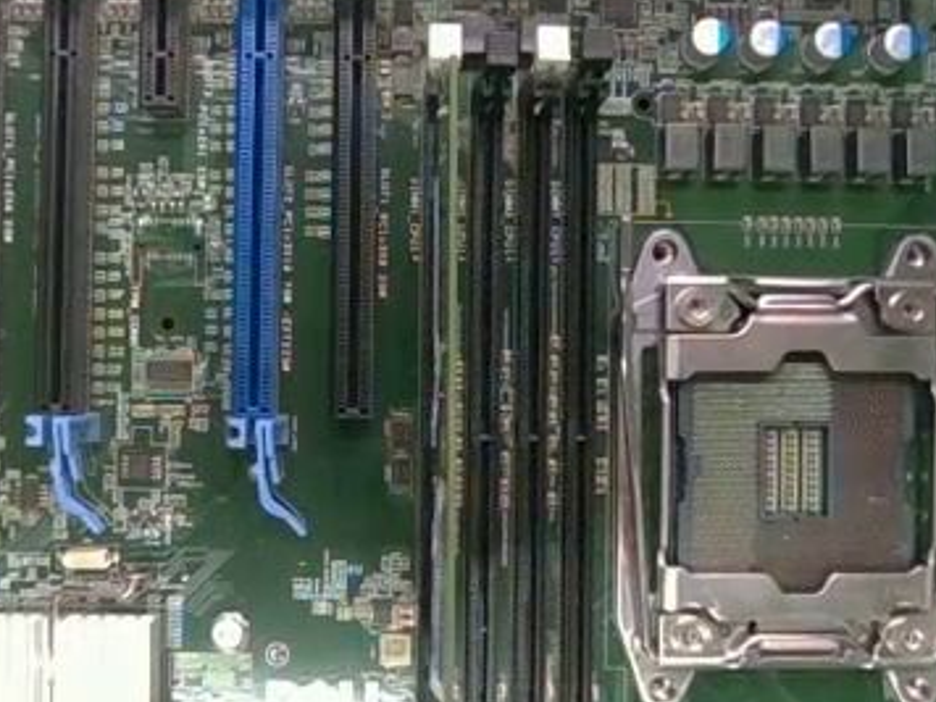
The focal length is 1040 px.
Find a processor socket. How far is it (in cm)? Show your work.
Location: (805, 532)
Edge pixels: (807, 280), (807, 666)
Size in pixels = 666 - 280 = 386 px
Physical size ≈ 8.3 cm
Distance from the camera = focal length × physical size / size in pixels = 1040 × 8.3 / 386 = 22.4 cm
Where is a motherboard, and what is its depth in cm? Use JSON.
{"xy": [490, 251], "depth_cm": 22.6}
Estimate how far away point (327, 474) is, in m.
0.226
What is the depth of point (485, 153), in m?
0.227
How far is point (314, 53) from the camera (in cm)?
22.9
